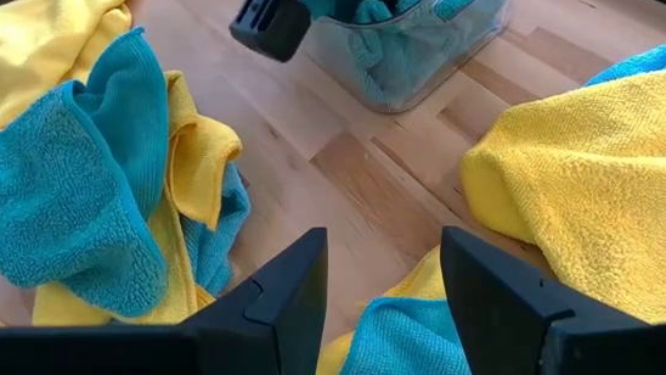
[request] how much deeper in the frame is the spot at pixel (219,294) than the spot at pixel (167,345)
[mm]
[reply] ~244 millimeters.
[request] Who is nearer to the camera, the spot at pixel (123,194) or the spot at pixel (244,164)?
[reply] The spot at pixel (123,194).
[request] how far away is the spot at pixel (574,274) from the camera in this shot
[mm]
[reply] ~198 millimeters.
